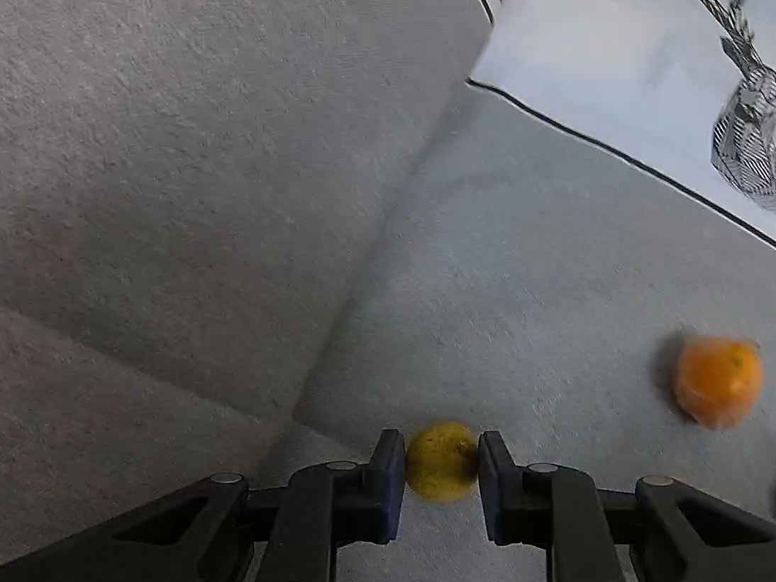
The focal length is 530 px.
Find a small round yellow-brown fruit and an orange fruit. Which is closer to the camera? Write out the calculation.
Small round yellow-brown fruit: pixel (442, 460), depth ≈ 14.6 cm
Orange fruit: pixel (717, 384), depth ≈ 19.1 cm
Compare the depths: 14.6 < 19.1
Closer: small round yellow-brown fruit
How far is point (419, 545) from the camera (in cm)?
17.8
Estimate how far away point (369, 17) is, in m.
0.152
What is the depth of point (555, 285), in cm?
23.4
